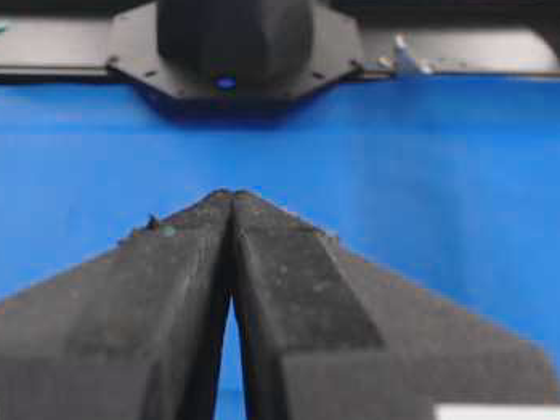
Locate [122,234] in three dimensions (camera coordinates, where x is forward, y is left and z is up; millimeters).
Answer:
(635, 98, -16)

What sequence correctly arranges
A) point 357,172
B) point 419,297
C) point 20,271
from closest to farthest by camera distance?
point 419,297
point 20,271
point 357,172

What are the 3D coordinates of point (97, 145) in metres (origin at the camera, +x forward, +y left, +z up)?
(0.719, 0.130, 0.046)

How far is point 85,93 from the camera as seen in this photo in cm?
76.5

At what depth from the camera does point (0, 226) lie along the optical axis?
63.7cm

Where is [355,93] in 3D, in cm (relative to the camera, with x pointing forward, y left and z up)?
(76.3, -5.6, 8.7)

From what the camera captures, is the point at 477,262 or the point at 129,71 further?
the point at 129,71

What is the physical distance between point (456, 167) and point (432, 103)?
0.227 feet

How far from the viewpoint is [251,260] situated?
0.13 meters

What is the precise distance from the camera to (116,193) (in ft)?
2.20

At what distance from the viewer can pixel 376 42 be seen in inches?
34.37

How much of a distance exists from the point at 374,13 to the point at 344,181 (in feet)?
0.92

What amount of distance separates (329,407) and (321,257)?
0.119ft

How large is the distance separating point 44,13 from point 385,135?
351mm

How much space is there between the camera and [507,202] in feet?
2.24

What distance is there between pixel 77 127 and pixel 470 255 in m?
0.30

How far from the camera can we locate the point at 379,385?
0.298 feet

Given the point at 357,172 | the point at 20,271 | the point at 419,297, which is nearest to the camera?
the point at 419,297

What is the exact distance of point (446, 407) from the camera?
8.9cm

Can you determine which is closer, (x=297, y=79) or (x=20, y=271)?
(x=20, y=271)

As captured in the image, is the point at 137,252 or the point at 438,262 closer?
the point at 137,252

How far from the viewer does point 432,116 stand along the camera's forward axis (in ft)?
2.50
